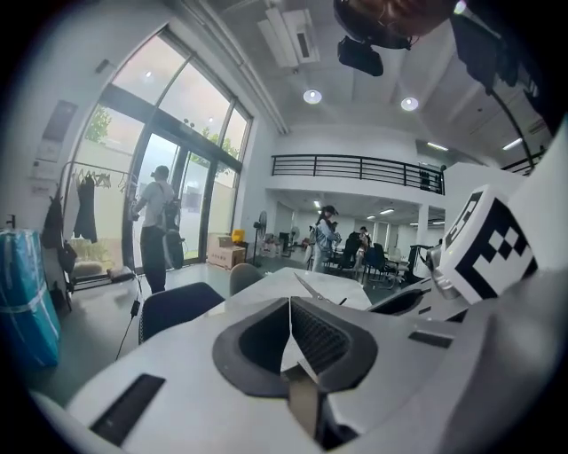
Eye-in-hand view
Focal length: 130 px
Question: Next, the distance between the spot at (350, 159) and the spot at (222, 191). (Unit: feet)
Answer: 12.4 feet.

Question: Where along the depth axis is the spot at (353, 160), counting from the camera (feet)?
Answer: 11.7 feet.

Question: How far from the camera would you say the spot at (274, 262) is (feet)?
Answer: 12.3 feet.

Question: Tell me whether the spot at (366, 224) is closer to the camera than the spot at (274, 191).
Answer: No.

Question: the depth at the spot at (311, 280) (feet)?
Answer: 2.9 feet.

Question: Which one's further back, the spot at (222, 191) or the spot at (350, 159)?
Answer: The spot at (350, 159).

